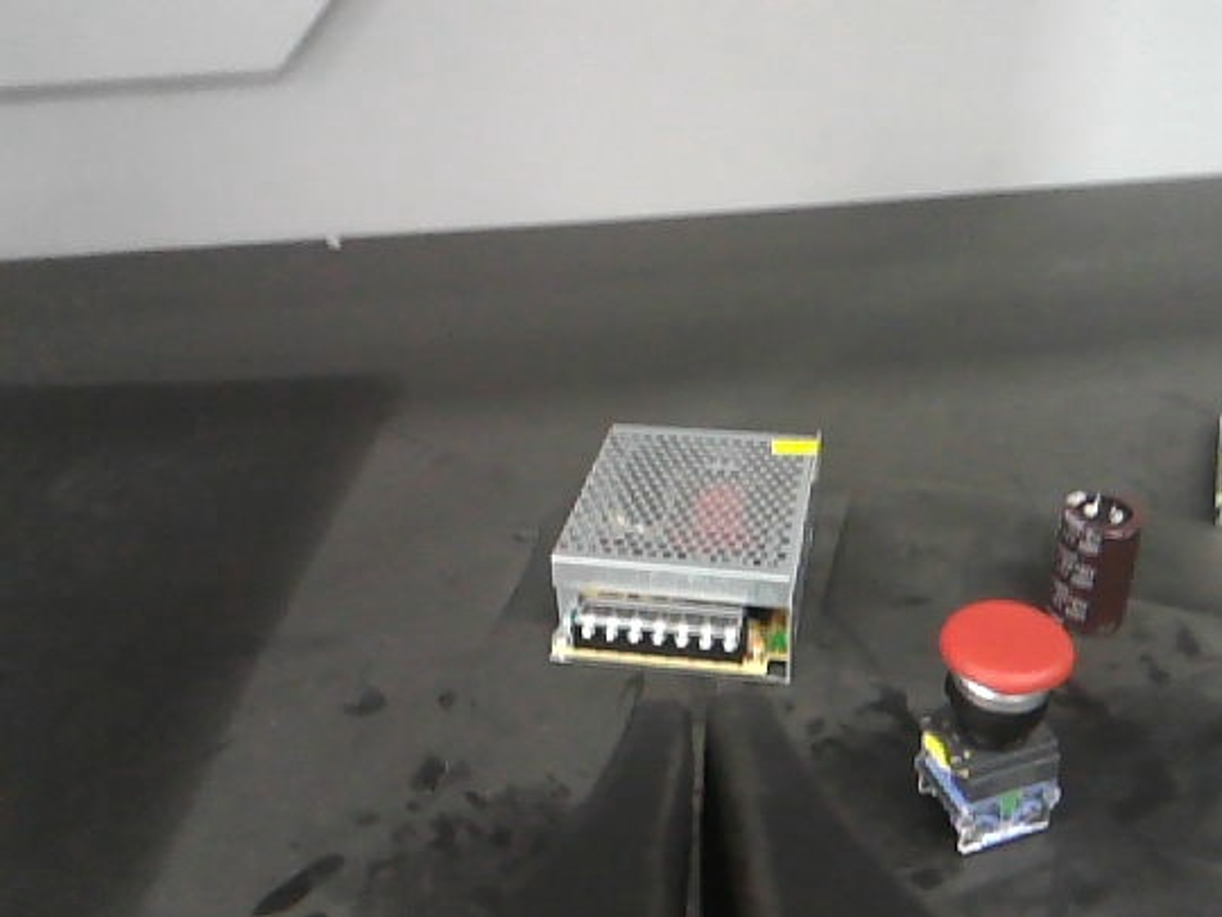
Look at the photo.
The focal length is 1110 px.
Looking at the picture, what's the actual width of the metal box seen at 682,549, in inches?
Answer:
That'd be about 3.9 inches.
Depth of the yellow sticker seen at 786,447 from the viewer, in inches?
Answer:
Approximately 19.9 inches.
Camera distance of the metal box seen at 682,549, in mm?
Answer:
It's 442 millimetres away.
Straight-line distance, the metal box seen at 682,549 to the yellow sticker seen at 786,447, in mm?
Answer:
I get 89 millimetres.
